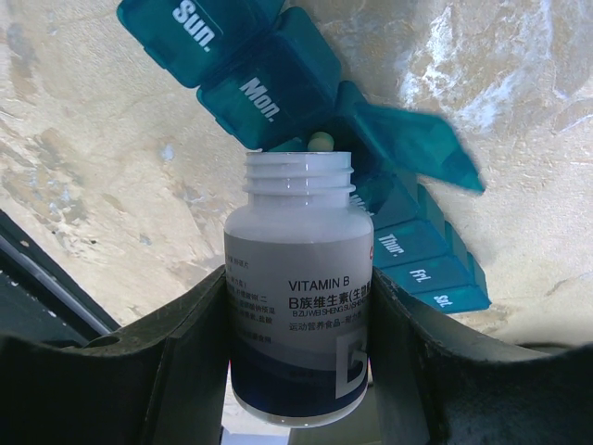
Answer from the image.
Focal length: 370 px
please estimate depth for the pale pill near (321, 141)
Give it in centimeters.
=> ~12 centimeters
From the camera's point of view, is the surface at (176, 250) or the white vitamin bottle near (296, 307) farther away?
=> The surface at (176, 250)
The pale pill near (321, 141) from the surface at (20, 57), distance (centimeters)?
=> ~11 centimeters
Determine the distance from the containers near (279, 75) to the surface at (480, 219). Give it in centimeters.
=> ~13 centimeters
